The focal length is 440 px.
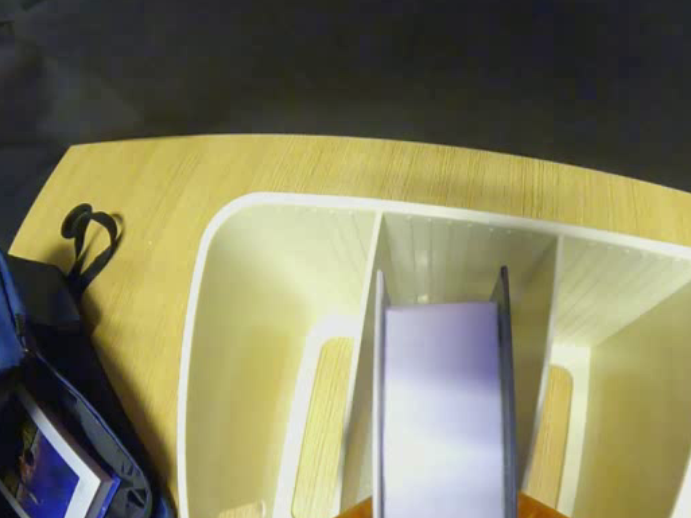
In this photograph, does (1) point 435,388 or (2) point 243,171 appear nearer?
(1) point 435,388

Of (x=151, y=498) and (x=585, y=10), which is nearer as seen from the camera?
(x=585, y=10)

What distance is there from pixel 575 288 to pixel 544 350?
68 mm

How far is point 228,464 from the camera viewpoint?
0.240 m

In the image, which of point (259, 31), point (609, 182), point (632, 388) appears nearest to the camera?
point (632, 388)

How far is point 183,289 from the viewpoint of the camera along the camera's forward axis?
0.404 meters

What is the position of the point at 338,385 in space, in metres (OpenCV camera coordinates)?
(-0.007, 0.114, 0.333)

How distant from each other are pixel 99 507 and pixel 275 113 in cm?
44.4

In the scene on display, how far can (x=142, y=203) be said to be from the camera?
0.470 m

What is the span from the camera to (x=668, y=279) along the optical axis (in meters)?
0.168

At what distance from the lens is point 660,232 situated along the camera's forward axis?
33.9cm

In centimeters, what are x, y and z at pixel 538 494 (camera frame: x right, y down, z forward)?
(14.2, 20.3, 25.9)

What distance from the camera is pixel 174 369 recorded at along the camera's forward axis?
14.55 inches

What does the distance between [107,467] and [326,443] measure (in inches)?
8.20

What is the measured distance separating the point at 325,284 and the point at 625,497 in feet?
0.801

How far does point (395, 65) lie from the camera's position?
0.281m

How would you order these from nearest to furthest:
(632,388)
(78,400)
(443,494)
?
(443,494) < (632,388) < (78,400)

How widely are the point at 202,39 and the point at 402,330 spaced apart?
292 mm

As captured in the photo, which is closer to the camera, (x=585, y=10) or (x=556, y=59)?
(x=585, y=10)

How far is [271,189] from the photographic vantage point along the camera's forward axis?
1.431 feet

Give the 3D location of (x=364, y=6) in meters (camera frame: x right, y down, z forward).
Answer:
(0.002, -0.176, 0.222)

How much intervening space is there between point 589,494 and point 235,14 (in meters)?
0.449

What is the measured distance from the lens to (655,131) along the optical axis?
25.8 centimetres
